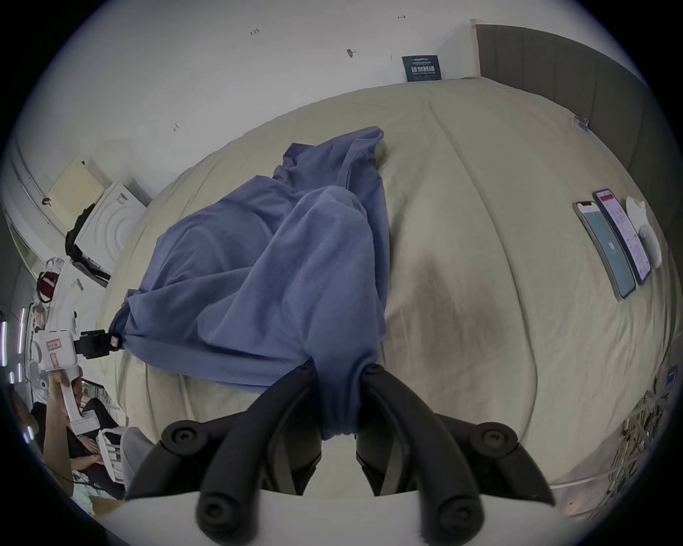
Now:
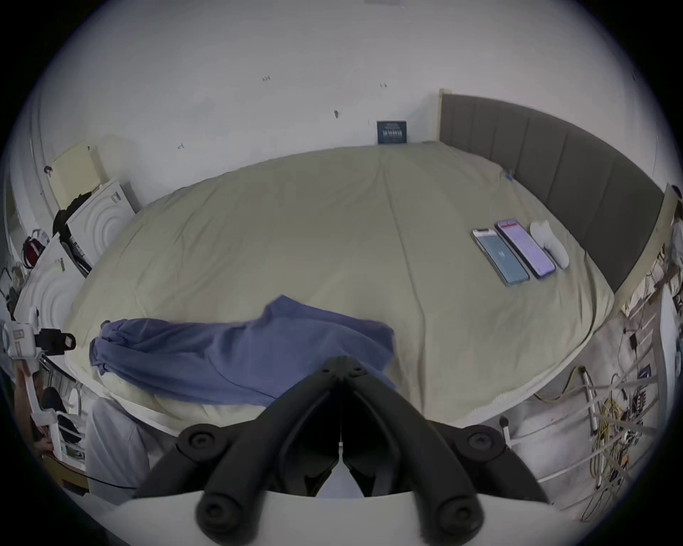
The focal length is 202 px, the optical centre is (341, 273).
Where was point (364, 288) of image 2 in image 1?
[448, 327]
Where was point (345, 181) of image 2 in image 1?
[380, 123]
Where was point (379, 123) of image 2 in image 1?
[405, 58]
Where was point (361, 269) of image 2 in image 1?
[439, 282]
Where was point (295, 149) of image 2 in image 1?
[308, 100]
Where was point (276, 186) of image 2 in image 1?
[285, 143]
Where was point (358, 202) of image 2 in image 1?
[407, 151]
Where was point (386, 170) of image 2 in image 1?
[434, 107]
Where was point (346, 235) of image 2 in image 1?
[401, 210]
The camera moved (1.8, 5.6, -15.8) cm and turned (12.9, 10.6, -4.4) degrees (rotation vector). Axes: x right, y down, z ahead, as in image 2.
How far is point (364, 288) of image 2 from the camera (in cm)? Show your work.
Match in image 1: (448, 327)
Lens distortion: too large to triangulate
Depth by eye ≈ 29.6 cm
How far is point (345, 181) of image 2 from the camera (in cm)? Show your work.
Match in image 1: (380, 123)
Lens distortion: too large to triangulate
Depth by eye ≈ 55.0 cm
